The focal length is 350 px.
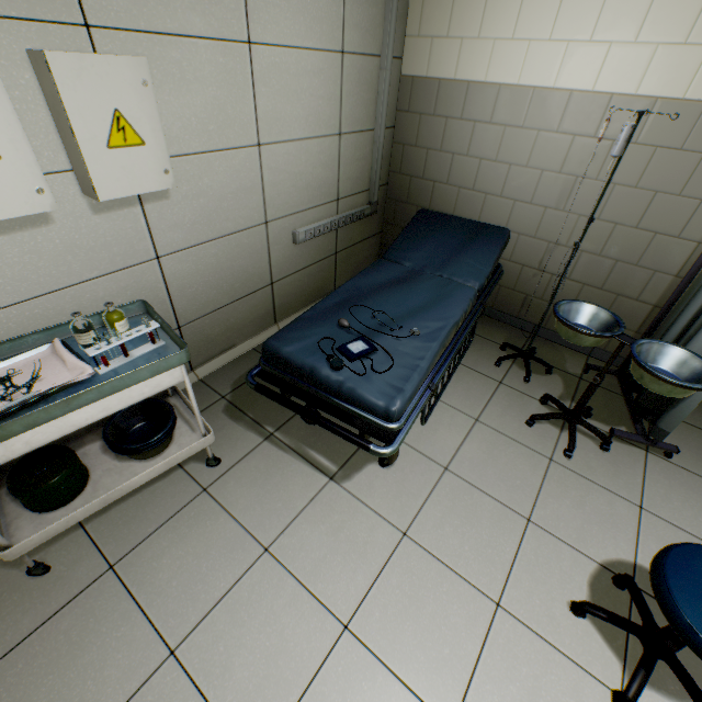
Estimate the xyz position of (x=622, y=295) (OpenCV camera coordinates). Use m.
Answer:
(2.16, -0.44, 2.79)

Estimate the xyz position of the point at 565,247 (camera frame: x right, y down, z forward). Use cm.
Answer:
(175, -85, 287)

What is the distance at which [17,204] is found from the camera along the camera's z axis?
4.36 feet

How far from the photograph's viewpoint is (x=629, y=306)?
9.18ft

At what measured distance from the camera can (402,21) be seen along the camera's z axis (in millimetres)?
2754

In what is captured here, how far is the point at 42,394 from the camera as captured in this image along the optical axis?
1.30m

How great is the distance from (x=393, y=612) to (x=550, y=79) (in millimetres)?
3405

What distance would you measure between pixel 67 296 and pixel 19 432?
0.81 meters

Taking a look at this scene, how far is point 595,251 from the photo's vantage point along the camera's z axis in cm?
276

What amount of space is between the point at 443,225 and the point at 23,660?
325 cm

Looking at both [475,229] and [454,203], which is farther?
[454,203]

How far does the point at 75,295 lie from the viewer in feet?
5.76

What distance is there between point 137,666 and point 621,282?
3.72 m

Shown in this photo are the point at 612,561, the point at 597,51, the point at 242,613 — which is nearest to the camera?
the point at 242,613

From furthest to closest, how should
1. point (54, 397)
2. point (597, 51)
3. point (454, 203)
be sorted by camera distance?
1. point (454, 203)
2. point (597, 51)
3. point (54, 397)

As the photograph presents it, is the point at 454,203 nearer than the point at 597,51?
No

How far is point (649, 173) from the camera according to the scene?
237 centimetres

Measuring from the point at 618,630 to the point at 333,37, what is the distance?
144 inches

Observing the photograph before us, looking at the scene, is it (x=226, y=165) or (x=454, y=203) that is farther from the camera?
(x=454, y=203)

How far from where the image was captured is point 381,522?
74.0 inches

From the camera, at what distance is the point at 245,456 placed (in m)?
2.14

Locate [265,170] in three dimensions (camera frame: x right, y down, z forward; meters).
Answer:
(-0.57, -1.20, 2.34)

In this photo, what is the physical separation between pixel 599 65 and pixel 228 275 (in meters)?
2.80
